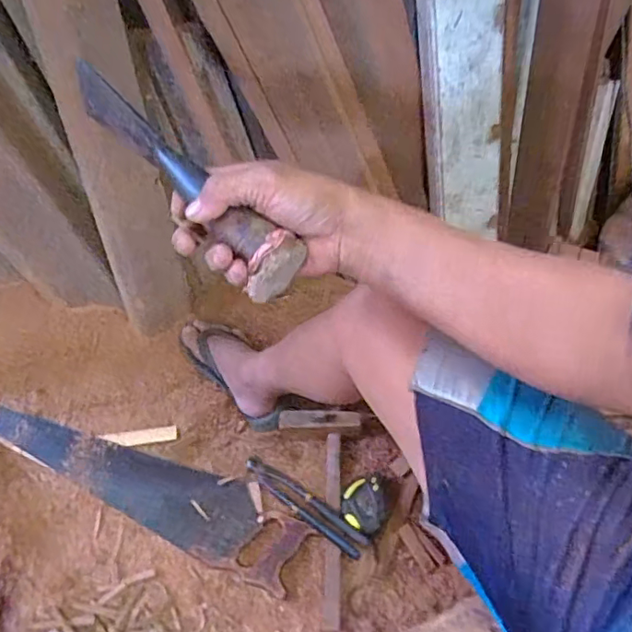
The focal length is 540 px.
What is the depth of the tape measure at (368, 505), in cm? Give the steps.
Endpoints: (371, 474), (370, 537)
Actual span ≈ 9.5 cm
Span in the image = sqrt((371 - 370)^2 + (537 - 474)^2) = 63 px
Depth = focal length * actual span / span in the image = 540 * 9.5 / 63 = 81.4 cm
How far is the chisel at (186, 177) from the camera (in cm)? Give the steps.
Endpoints: (79, 58), (284, 291)
Actual span ≈ 23.7 cm
Span in the image = sqrt((284 - 79)^2 + (291 - 58)^2) = 310 px
Depth = focal length * actual span / span in the image = 540 * 23.7 / 310 = 41.3 cm
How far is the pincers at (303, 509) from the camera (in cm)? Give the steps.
Endpoints: (248, 459), (361, 548)
Actual span ≈ 21.6 cm
Span in the image = sqrt((361 - 248)^2 + (548 - 459)^2) = 144 px
Depth = focal length * actual span / span in the image = 540 * 21.6 / 144 = 81.0 cm
